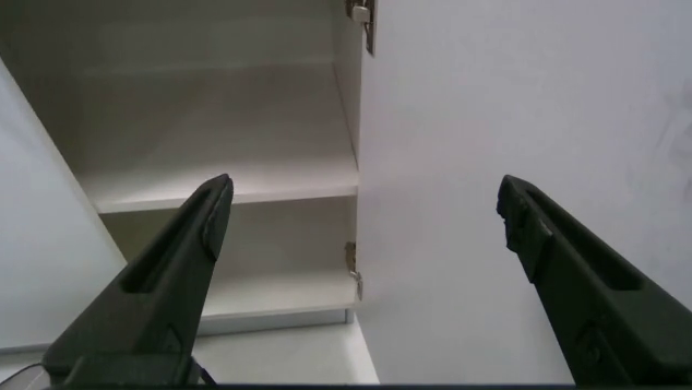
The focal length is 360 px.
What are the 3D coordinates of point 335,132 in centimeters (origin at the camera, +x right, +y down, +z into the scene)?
(-1.8, -10.4, 60.0)

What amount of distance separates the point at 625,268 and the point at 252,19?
0.827 metres

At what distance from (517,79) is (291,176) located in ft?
1.257

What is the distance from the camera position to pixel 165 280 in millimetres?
78

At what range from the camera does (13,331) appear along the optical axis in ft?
2.025

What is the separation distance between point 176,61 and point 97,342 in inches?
34.18

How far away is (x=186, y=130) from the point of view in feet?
2.025

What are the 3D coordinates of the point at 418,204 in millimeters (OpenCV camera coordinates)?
(63, 9, 311)

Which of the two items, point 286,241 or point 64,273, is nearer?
point 64,273

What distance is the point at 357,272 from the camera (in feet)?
1.965

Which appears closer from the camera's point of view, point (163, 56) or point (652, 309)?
point (652, 309)

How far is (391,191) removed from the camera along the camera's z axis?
0.375 metres

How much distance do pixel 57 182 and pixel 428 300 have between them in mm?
456

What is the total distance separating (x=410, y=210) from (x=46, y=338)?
0.722 m

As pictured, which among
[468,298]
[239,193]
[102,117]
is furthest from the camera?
[102,117]

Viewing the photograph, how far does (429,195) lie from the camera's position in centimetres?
28.4

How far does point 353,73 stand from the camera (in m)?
0.472

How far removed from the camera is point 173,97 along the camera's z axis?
70.1 cm

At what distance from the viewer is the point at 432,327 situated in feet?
1.072

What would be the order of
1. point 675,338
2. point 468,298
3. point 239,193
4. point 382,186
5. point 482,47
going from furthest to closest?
point 239,193
point 382,186
point 468,298
point 482,47
point 675,338

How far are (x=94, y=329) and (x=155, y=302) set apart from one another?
0.011 metres

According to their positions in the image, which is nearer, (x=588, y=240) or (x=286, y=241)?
(x=588, y=240)

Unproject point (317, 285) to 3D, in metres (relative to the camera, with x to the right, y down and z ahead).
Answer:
(-0.056, 0.174, 0.680)
